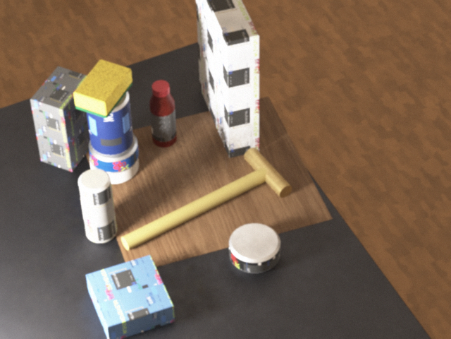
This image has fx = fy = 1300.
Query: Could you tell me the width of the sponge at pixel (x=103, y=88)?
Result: 0.07 metres
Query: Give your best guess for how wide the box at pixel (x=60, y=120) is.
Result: 0.09 metres
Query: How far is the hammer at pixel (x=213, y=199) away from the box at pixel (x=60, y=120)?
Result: 0.29 metres
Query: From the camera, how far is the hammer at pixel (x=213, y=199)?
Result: 2.23 metres
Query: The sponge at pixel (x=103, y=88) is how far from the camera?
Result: 2.14 metres
